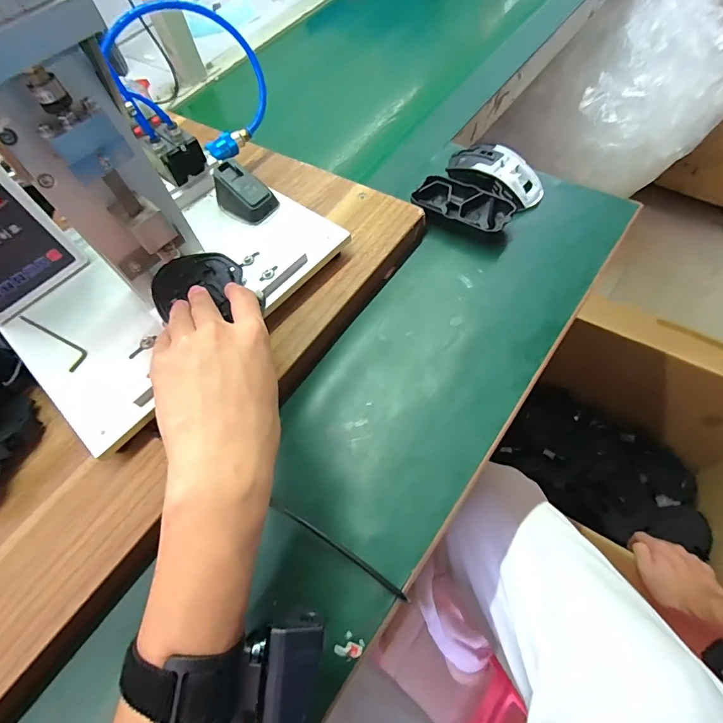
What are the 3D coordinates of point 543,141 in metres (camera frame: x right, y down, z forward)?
(0.453, -0.546, 1.047)

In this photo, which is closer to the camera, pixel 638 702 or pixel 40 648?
pixel 40 648

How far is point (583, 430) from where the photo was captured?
97.5 centimetres

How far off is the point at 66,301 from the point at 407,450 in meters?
0.371

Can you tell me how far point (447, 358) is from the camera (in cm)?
40.1

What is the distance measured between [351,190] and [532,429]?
664mm

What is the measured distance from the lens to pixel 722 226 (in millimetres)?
1367

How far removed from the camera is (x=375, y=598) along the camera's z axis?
317mm

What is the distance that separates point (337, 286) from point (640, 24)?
0.983 m

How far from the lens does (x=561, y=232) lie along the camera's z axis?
0.476m

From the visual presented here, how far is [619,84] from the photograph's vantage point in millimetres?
879

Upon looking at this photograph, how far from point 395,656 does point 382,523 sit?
759 mm

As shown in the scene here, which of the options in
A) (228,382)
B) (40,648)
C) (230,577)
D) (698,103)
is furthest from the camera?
(698,103)

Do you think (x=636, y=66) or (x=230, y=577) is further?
(x=636, y=66)

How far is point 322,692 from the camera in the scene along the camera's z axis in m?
0.286

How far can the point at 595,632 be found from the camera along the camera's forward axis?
39.1cm

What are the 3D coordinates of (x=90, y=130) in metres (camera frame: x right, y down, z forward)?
(-0.161, -0.137, 0.251)

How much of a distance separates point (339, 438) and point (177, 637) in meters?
0.193

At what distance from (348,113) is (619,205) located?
872mm

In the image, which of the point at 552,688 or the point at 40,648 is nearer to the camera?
the point at 40,648

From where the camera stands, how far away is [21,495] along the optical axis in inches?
14.06

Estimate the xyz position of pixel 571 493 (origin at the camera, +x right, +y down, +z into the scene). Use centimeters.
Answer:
(41.3, 25.9, 82.8)

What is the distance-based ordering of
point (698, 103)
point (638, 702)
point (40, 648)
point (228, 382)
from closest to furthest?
point (228, 382) → point (40, 648) → point (638, 702) → point (698, 103)
